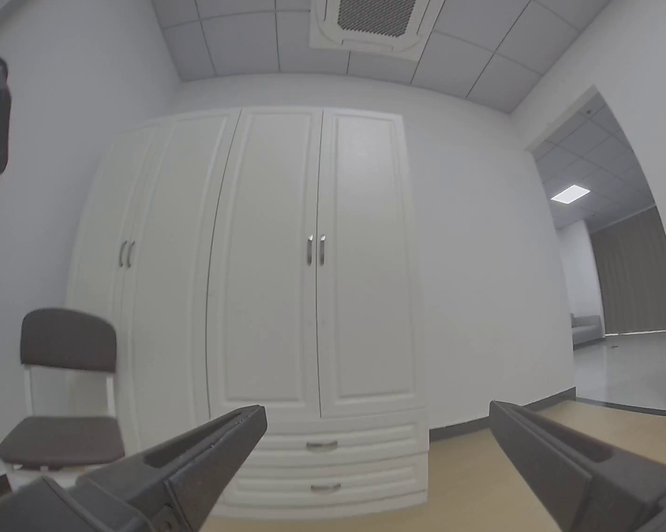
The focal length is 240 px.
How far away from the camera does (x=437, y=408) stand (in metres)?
1.257

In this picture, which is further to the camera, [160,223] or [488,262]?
[488,262]

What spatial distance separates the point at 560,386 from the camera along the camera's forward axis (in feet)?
4.235

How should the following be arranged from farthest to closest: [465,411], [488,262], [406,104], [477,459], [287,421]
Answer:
[406,104]
[488,262]
[465,411]
[477,459]
[287,421]

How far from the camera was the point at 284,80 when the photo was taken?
186.0cm

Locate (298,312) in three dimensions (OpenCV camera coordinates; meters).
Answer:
(-0.121, 0.161, 0.847)

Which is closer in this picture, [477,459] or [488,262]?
[477,459]

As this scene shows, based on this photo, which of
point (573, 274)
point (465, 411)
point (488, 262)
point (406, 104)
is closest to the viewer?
point (465, 411)

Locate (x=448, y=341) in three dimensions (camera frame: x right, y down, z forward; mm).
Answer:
(716, 466, 1356)

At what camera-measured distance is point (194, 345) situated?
79.9cm

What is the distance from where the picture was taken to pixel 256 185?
0.965m

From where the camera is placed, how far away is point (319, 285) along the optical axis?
87.3 centimetres

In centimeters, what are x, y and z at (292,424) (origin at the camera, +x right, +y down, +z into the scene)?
(-15.5, 53.9, 74.0)

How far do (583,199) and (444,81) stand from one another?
4.110 metres

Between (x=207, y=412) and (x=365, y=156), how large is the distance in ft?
3.906

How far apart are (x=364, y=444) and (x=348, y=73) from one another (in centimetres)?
269.0

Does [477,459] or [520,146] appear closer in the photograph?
[477,459]

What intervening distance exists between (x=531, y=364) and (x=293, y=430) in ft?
5.627

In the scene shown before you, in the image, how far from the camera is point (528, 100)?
1749 mm

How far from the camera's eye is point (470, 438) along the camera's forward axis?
1.156m

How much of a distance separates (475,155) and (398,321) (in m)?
1.742

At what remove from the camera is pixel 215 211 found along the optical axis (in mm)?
929

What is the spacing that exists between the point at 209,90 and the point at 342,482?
281.8 cm
